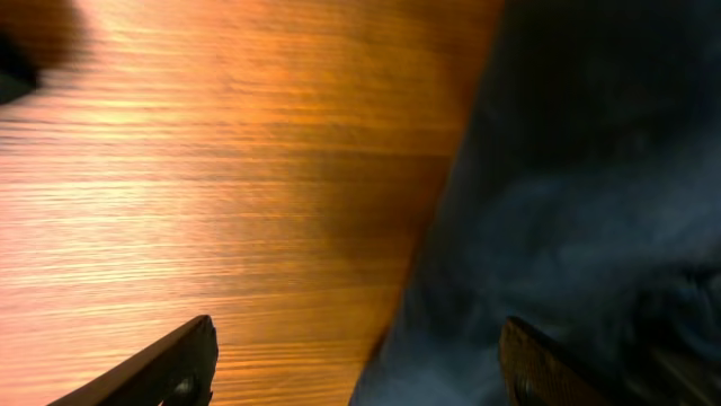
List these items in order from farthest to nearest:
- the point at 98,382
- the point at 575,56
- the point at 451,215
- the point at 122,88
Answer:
the point at 451,215 → the point at 575,56 → the point at 122,88 → the point at 98,382

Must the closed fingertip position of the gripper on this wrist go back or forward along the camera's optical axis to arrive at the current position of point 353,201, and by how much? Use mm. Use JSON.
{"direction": "forward", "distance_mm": 69}

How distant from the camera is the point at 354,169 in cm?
15.6

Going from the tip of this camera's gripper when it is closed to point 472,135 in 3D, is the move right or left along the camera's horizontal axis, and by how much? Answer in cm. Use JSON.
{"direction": "right", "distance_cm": 4.9}

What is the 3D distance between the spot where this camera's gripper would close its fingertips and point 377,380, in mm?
164

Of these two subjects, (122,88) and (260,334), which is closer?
(122,88)

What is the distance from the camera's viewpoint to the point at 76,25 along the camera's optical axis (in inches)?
4.32

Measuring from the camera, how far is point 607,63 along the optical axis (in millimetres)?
155

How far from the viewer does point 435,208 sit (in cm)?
17.6

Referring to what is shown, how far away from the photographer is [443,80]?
0.142 meters

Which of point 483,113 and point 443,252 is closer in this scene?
point 483,113

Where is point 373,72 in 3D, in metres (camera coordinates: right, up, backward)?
(0.004, 0.048, -0.135)

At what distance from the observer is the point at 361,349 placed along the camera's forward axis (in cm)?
22.4

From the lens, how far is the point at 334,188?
15.9 cm

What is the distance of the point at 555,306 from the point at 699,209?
0.320 ft

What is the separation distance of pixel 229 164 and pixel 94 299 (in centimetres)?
9.5

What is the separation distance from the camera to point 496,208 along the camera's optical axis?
0.616 feet

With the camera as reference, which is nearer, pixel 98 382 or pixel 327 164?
pixel 98 382

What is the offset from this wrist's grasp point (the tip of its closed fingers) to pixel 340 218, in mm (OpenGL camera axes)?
(-8, 27, -73)

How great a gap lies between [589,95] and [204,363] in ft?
0.590

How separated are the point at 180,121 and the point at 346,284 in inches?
4.34

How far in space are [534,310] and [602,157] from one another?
109mm

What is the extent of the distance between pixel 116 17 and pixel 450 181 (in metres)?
0.138

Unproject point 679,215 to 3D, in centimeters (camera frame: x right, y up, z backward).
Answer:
(18.5, -0.7, -21.0)

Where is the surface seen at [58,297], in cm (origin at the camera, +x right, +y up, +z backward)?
(-13.5, -4.2, -16.1)

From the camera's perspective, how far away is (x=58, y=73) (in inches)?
4.56

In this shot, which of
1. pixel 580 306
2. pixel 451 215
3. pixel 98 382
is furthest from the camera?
pixel 580 306
